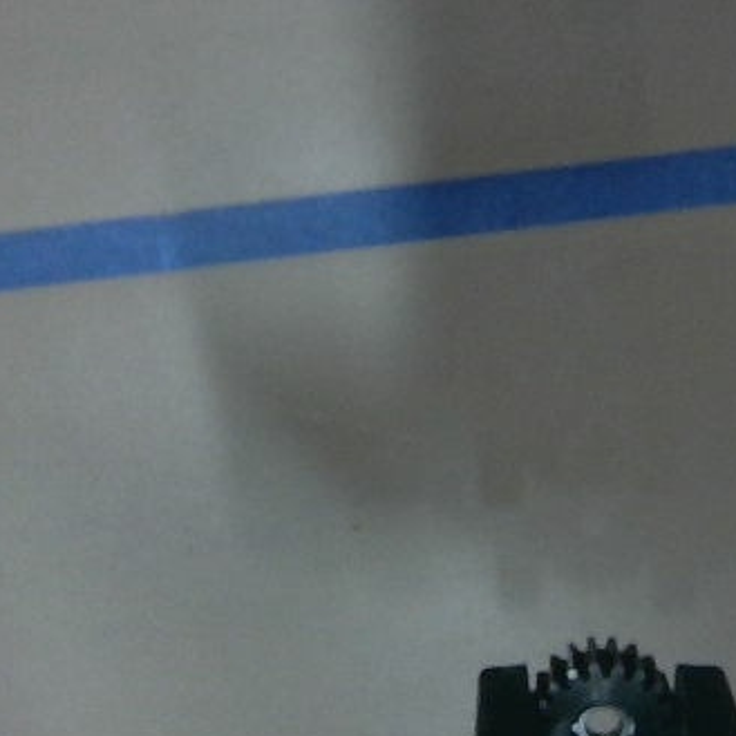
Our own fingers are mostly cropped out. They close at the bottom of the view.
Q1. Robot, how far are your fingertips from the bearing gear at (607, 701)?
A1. Looks like 11 millimeters.

